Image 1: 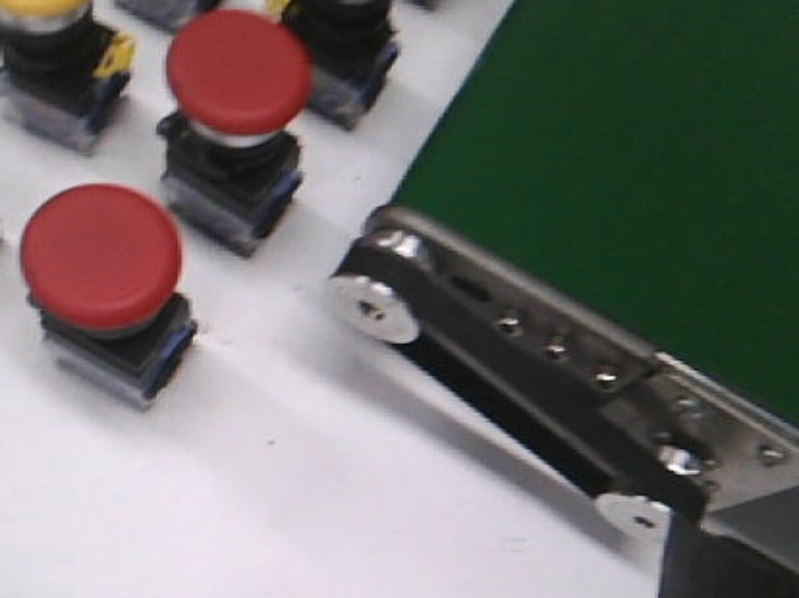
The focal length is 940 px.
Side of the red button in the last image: left.
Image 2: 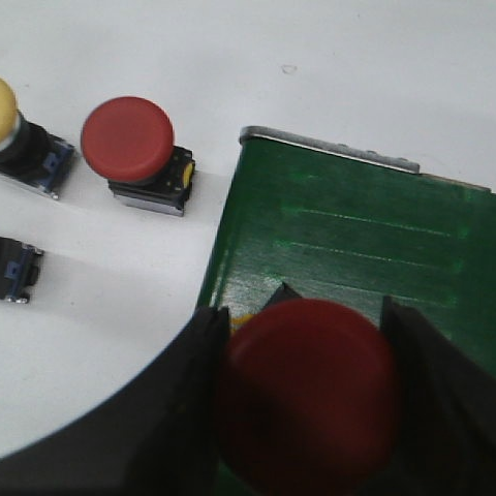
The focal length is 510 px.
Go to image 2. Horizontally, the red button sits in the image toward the left.
